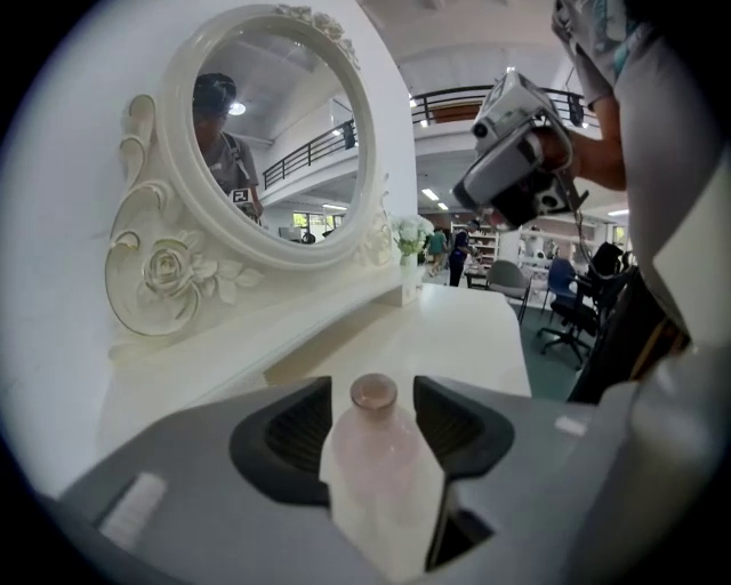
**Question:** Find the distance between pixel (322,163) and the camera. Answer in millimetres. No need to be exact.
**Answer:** Somewhere near 3527 millimeters.

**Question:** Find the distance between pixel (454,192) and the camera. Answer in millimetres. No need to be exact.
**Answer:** Somewhere near 116 millimeters.

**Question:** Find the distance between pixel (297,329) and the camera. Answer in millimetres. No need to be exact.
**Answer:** Somewhere near 208 millimeters.

